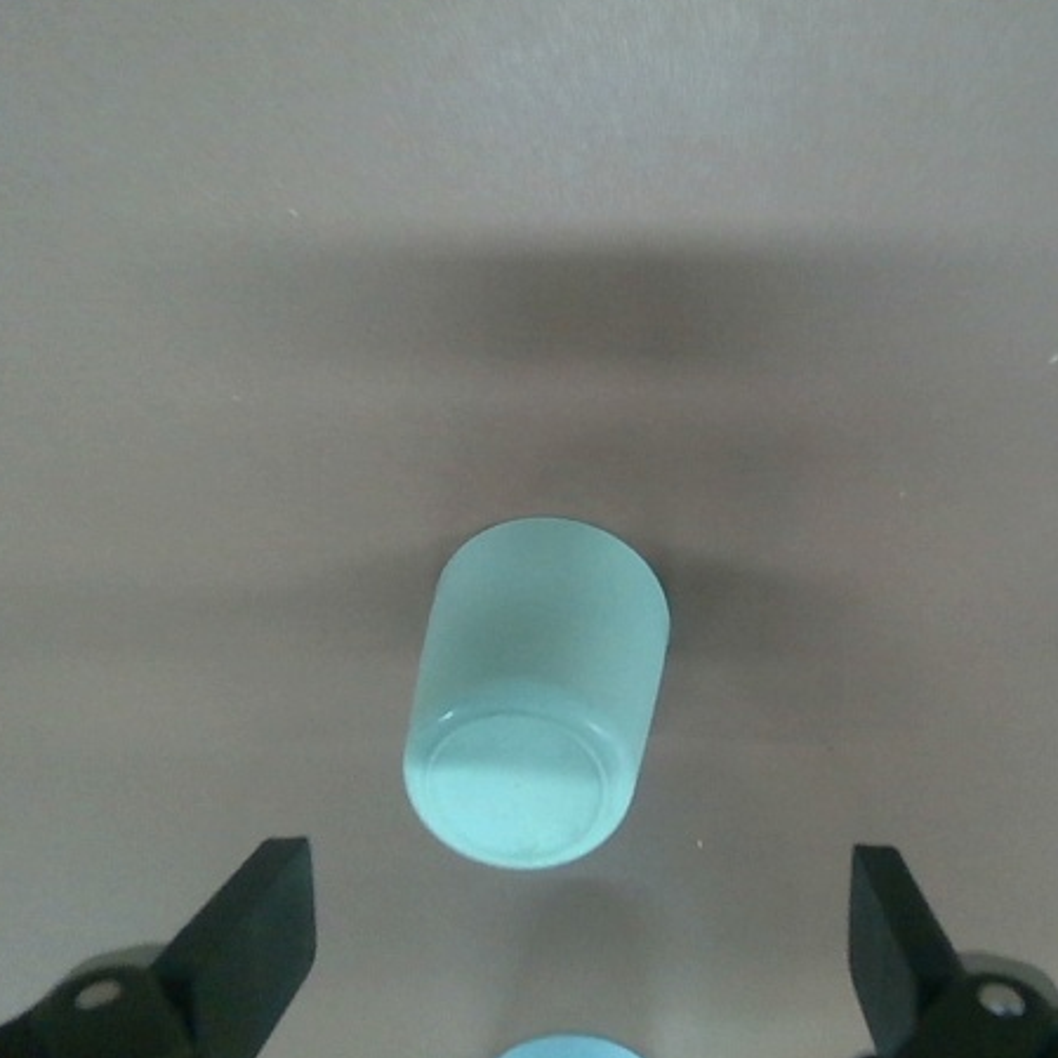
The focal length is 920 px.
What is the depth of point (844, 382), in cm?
26.5
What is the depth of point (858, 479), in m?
0.277
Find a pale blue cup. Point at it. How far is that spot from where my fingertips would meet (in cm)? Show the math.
Where the fingertips would meet: at (591, 865), depth ≈ 16.4 cm
Pale blue cup: at (543, 653), depth ≈ 22.1 cm
Forward = object depth - fingertip depth = 22.1 - 16.4 = 5.7 cm
Right of the fingertips ≈ -1.5 cm
Down from the fingertips ≈ -3.1 cm
Straight-line distance = √(forward² + right² + down²) = √(5.7² + (-1.5)² + (-3.1)²) = 6.7 cm
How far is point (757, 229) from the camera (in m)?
0.249
